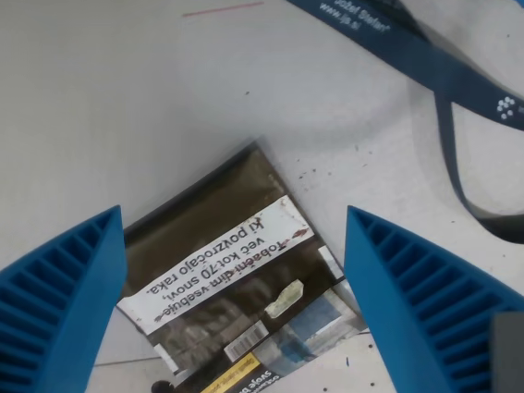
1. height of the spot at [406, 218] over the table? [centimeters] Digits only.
0.0
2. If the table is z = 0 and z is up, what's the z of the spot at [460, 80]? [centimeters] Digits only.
1.8
